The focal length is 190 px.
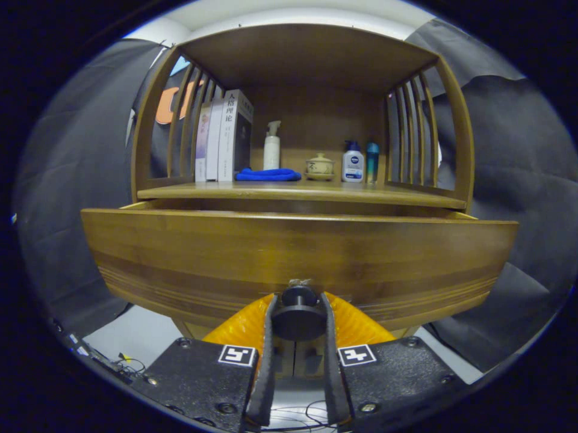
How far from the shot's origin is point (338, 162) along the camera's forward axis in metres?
0.535

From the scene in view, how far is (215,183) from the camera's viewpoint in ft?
1.119

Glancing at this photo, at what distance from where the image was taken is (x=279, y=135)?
1.725 feet

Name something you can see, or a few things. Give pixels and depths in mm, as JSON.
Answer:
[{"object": "small lidded ceramic cup", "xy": [320, 166], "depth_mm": 471}, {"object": "white lotion bottle", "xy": [353, 162], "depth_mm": 500}, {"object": "wooden countertop", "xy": [302, 192], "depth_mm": 223}, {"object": "dark round knob", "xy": [298, 313], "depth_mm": 99}, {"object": "white pump bottle", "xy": [271, 147], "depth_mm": 497}, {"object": "folded blue cloth", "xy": [268, 175], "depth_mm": 418}]

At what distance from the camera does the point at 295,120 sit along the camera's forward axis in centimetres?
51.0

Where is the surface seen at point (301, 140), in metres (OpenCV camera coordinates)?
(0.033, -0.255, 0.526)

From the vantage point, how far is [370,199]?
0.221m

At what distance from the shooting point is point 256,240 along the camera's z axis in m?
0.132

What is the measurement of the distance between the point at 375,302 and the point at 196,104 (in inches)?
21.58

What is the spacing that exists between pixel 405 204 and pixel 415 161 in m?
0.223

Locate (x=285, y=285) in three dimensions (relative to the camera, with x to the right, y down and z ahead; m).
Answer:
(-0.004, 0.060, 0.140)

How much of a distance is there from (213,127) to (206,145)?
0.051m

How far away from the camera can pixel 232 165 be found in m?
0.408

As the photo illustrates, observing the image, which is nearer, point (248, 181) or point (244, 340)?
point (244, 340)

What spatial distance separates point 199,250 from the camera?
0.447 feet

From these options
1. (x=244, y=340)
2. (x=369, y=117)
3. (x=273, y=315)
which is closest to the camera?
(x=244, y=340)

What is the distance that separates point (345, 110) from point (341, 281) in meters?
0.572

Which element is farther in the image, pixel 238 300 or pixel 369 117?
pixel 369 117
